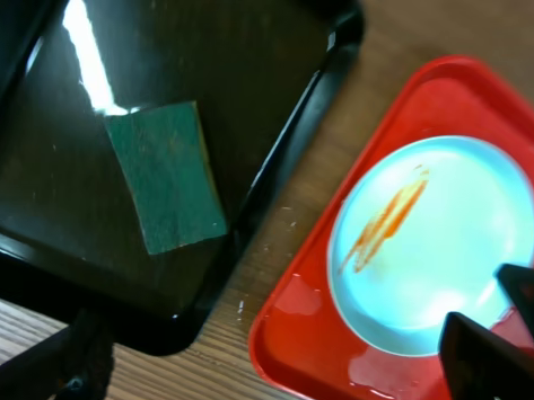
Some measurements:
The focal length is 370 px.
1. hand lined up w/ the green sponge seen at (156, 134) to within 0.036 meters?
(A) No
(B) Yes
A
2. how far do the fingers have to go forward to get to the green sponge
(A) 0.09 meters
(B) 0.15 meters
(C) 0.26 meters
B
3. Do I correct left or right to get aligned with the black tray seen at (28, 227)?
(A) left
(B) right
A
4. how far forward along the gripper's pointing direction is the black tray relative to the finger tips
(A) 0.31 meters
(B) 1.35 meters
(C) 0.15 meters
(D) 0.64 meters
C
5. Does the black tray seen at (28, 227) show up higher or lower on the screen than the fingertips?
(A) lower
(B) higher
B
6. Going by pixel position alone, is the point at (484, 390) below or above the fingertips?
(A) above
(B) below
B
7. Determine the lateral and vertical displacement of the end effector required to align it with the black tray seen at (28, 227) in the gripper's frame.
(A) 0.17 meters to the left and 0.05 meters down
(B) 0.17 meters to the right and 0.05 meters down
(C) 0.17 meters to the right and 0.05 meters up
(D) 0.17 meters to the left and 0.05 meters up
A
